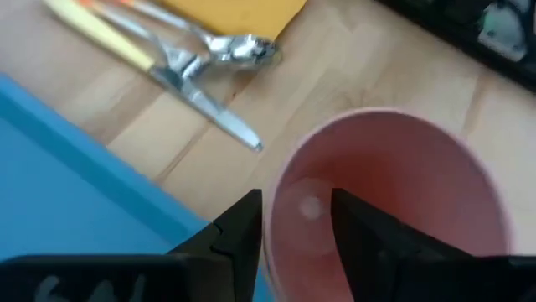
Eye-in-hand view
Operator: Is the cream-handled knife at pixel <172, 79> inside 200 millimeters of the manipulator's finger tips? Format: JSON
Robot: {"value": true}
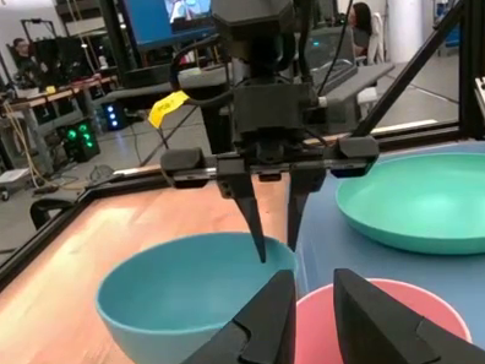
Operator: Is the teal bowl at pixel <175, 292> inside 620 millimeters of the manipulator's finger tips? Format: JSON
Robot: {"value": true}
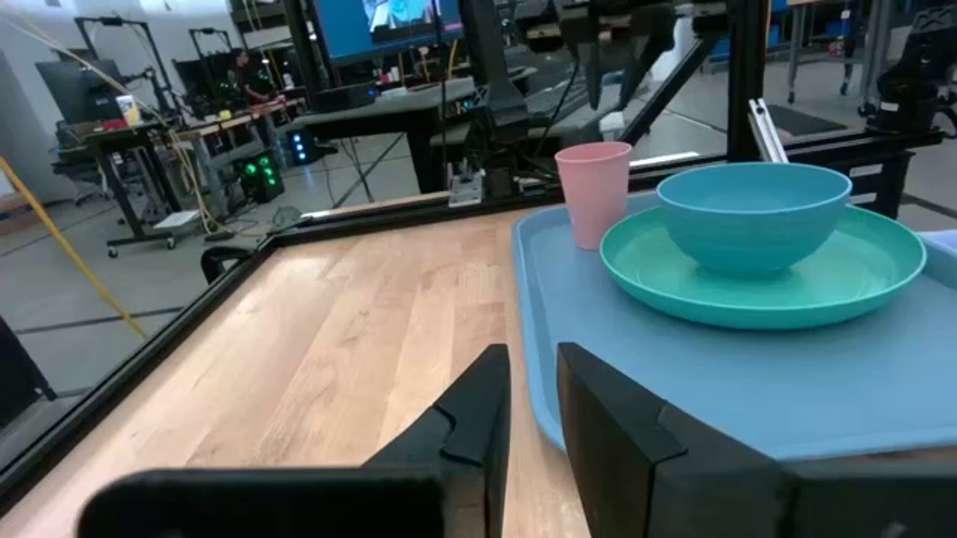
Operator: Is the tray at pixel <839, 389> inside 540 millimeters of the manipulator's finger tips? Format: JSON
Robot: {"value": true}
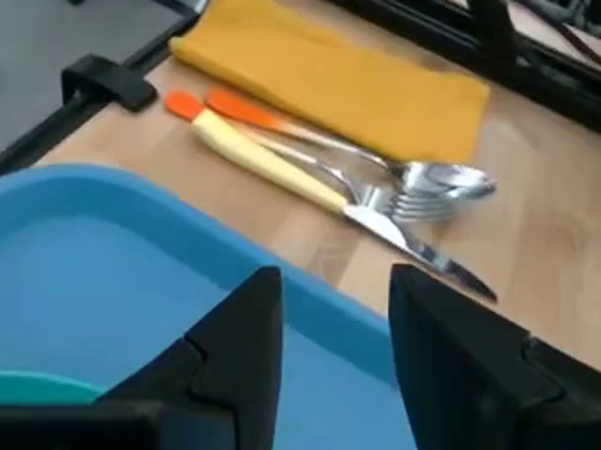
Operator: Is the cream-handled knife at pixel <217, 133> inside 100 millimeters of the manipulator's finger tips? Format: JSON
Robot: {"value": false}
